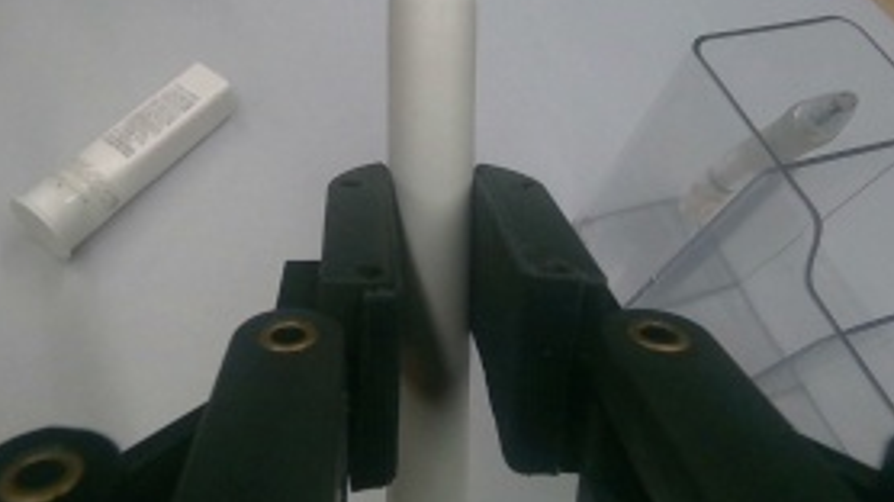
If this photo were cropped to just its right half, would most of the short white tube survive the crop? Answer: No.
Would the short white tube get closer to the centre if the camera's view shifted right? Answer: No.
